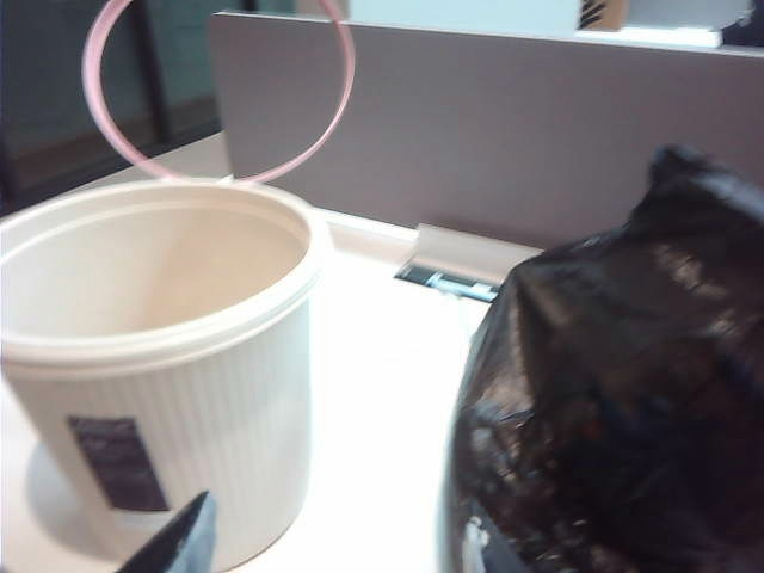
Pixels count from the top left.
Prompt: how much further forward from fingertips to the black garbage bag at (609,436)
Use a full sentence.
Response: Depth-wise, along the approach, the black garbage bag at (609,436) lies in front of the fingers by 20.9 centimetres.

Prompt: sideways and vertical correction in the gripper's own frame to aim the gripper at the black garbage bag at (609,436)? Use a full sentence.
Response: Aligning the claw with the black garbage bag at (609,436) in gripper coordinates takes 15.8 centimetres right and 20.6 centimetres down.

